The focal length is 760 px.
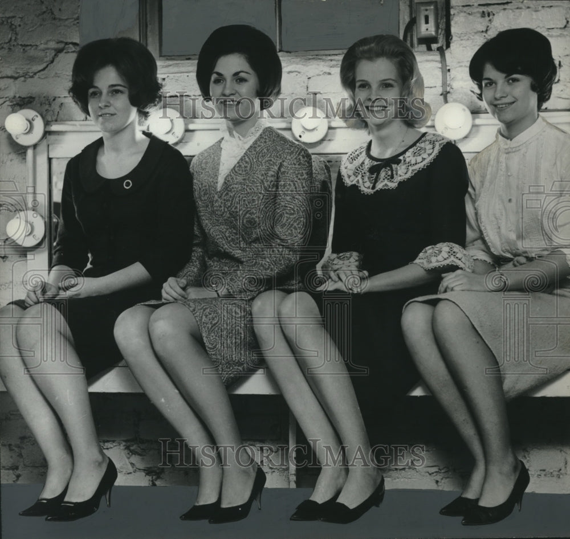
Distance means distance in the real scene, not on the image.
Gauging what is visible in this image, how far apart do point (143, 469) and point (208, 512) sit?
325 mm

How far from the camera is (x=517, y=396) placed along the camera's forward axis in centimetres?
256

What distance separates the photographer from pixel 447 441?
2.65m

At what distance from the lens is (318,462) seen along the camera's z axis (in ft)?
8.54

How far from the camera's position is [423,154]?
2.58 m

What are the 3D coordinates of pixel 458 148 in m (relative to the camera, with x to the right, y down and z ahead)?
(0.60, -0.42, 2.62)

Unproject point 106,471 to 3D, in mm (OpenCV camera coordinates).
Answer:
(-639, 723, 2701)

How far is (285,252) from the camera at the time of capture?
2.61 m

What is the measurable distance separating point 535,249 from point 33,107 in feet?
6.13

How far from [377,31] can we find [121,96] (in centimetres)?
94

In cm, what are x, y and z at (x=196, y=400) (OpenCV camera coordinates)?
(-30, 45, 256)

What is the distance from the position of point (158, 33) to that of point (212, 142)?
17.8 inches

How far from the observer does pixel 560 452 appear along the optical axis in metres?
2.70

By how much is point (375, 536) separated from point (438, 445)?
1.26ft

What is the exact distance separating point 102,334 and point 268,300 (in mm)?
600

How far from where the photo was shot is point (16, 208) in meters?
2.76

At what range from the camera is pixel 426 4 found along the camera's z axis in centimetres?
268

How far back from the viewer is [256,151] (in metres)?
2.63
